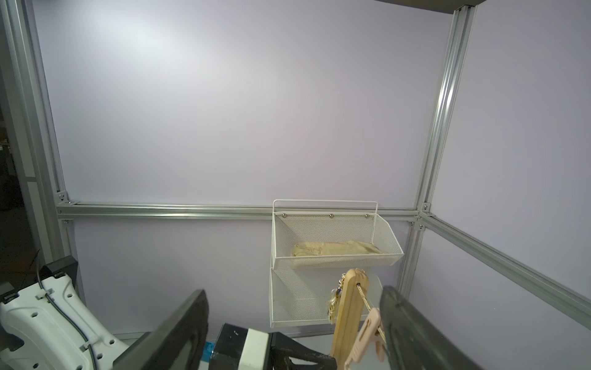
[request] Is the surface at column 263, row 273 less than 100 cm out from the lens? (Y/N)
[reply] Y.
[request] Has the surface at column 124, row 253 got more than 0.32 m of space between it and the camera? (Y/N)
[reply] Y.
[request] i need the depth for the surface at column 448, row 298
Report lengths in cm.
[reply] Approximately 58.8 cm.
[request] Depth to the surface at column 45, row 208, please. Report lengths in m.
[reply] Approximately 0.499 m.
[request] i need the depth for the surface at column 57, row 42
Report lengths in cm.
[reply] Approximately 45.0 cm.
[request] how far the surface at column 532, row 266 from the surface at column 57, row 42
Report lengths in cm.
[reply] Approximately 108.4 cm.
